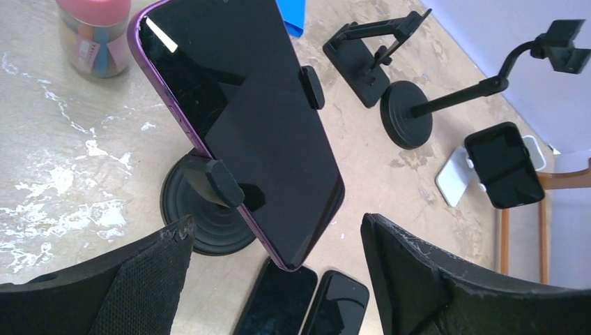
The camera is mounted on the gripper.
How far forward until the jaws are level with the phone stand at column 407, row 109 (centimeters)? about 30.5 cm
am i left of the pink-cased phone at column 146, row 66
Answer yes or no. no
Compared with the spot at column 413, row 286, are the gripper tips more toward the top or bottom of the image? top
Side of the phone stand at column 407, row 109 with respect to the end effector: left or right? right
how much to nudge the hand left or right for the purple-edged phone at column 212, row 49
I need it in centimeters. left 2.5 cm
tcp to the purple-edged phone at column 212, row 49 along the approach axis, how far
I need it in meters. about 0.027 m
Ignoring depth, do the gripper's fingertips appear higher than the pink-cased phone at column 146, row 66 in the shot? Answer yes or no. no
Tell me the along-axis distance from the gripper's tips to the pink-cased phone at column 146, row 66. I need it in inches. about 0.4 in
